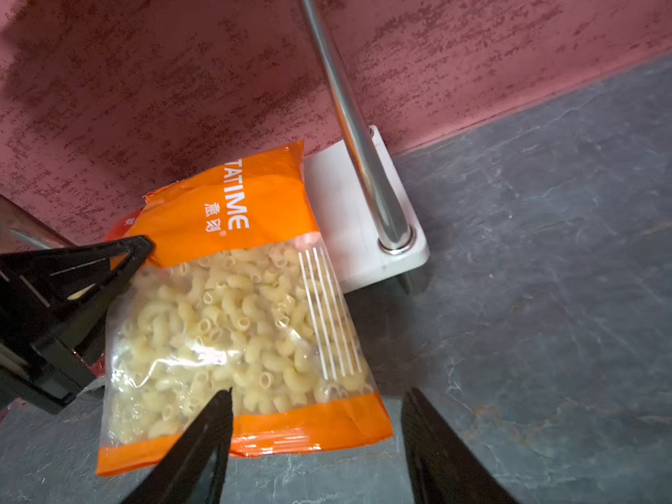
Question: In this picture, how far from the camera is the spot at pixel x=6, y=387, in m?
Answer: Approx. 0.125 m.

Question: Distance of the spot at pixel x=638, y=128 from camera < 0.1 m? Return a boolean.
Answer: False

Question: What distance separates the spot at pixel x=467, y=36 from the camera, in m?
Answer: Approx. 0.319 m.

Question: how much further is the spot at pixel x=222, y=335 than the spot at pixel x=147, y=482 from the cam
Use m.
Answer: Approx. 0.108 m.

